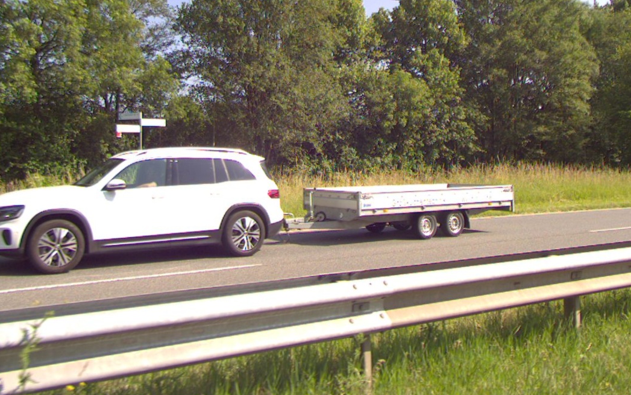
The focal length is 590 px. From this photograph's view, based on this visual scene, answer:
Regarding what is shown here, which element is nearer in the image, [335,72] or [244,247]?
[244,247]

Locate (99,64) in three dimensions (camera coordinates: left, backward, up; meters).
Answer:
(8.06, -21.33, 4.73)

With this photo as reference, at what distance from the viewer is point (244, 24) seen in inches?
1056

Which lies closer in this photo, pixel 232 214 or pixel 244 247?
pixel 232 214

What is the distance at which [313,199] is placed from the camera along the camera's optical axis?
10117 millimetres

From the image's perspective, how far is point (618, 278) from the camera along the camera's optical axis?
4790 mm

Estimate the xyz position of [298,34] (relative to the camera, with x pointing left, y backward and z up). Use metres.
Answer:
(0.85, -29.02, 7.80)

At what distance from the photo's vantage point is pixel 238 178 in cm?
954

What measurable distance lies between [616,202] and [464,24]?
57.5 ft

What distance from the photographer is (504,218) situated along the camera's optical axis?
12.9m

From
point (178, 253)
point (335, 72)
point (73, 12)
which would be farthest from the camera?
point (335, 72)

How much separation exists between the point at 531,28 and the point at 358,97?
38.1 feet

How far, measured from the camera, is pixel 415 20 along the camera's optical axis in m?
34.0

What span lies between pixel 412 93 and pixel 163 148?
43.4 ft

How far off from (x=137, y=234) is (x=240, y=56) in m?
19.4

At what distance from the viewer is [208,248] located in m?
10.2

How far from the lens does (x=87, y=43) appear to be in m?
21.5

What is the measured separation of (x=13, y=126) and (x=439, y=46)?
76.3ft

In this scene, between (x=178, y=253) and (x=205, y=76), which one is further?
(x=205, y=76)

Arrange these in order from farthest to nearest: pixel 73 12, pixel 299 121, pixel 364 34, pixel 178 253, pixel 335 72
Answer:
pixel 364 34 > pixel 335 72 > pixel 299 121 > pixel 73 12 > pixel 178 253

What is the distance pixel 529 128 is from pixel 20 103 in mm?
27891

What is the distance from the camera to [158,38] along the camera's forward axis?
92.8ft

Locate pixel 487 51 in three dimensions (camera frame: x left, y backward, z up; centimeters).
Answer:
(-947, -3276, 775)
